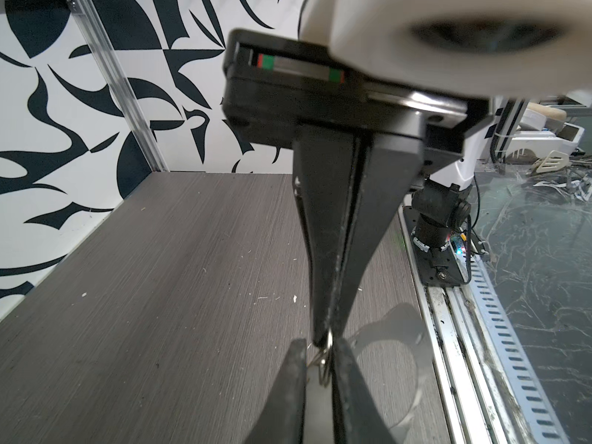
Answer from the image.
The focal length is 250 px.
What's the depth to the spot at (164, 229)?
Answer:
Approximately 0.601 m.
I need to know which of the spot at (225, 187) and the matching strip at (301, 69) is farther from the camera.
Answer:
The spot at (225, 187).
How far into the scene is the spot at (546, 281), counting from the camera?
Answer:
Approximately 0.396 m.
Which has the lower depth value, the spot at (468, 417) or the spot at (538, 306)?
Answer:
The spot at (468, 417).
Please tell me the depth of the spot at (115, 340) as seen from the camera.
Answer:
Approximately 0.421 m.
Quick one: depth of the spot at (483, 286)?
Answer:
Approximately 0.405 m.
